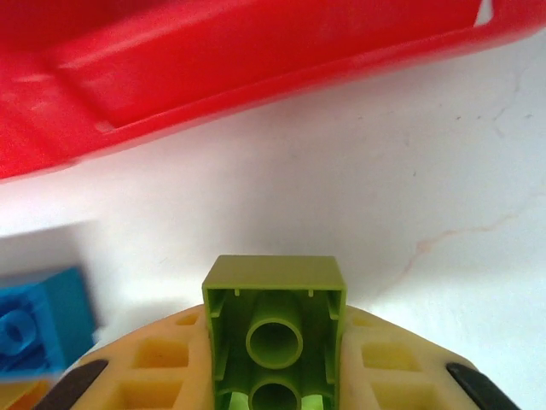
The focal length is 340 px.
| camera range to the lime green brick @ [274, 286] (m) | 0.074 |
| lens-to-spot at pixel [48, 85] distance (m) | 0.071 |
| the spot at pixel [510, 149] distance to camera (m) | 0.104 |
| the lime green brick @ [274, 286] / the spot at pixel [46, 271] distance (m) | 0.108 |
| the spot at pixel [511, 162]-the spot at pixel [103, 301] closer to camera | spot at pixel [511, 162] |
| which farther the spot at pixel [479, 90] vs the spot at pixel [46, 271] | spot at pixel [46, 271] |
